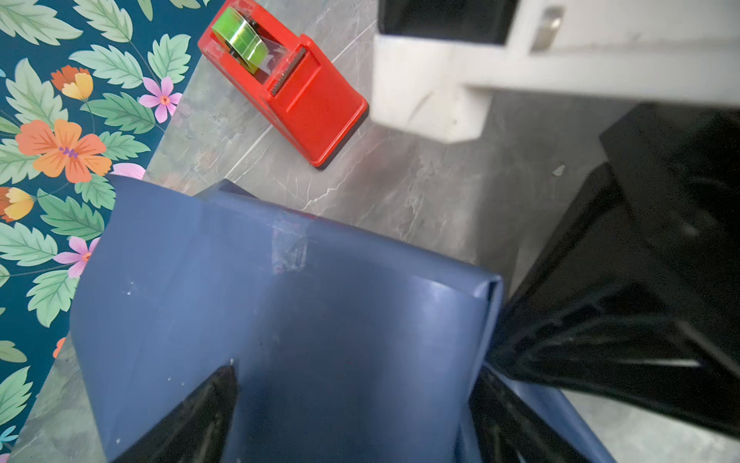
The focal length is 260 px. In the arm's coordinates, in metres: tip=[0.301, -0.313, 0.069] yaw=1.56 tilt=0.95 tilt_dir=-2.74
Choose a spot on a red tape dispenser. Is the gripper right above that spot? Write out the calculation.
Red tape dispenser: at (273, 87)
Spot straight below the gripper: (405, 368)
Gap right in the image: about -0.048 m
Gap up in the image: about 0.147 m
Image right, in the arm's axes = (cos(yaw), sin(yaw)) = (cos(1.56), sin(1.56)) = (0.011, 1.000)
Image up, in the arm's axes = (-sin(yaw), cos(yaw)) = (-1.000, 0.011)
Move = gap right * image right + gap up * image up = -0.048 * (0.011, 1.000) + 0.147 * (-1.000, 0.011) = (-0.148, -0.046) m
Target = tip + move = (0.301, -0.313) + (-0.148, -0.046) = (0.153, -0.359) m
Distance to move = sqrt((-0.148)^2 + (-0.046)^2) = 0.155 m
Lined up (within 0.02 m)? 0.155 >= 0.02, so no
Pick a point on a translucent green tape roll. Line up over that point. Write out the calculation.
Translucent green tape roll: at (232, 27)
Spot straight below the gripper: (405, 368)
Gap right in the image: about -0.087 m
Gap up in the image: about 0.216 m
Image right, in the arm's axes = (cos(yaw), sin(yaw)) = (cos(1.56), sin(1.56)) = (0.011, 1.000)
Image up, in the arm's axes = (-sin(yaw), cos(yaw)) = (-1.000, 0.011)
Move = gap right * image right + gap up * image up = -0.087 * (0.011, 1.000) + 0.216 * (-1.000, 0.011) = (-0.217, -0.085) m
Target = tip + move = (0.301, -0.313) + (-0.217, -0.085) = (0.084, -0.398) m
Distance to move = sqrt((-0.217)^2 + (-0.085)^2) = 0.233 m
Already lined up (within 0.02 m)? 0.233 >= 0.02, so no
